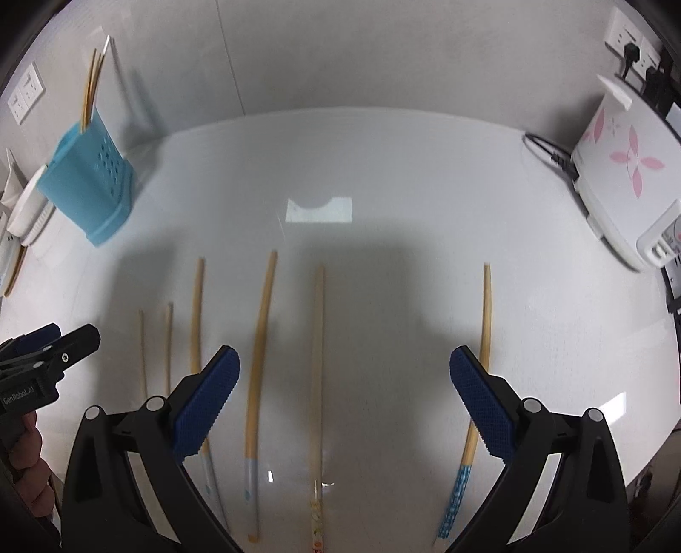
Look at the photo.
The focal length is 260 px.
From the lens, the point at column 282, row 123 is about 11.9 inches away.
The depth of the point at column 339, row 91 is 11.3 inches.
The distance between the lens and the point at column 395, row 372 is 6.8 inches.
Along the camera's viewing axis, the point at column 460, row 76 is 9.8 inches out.
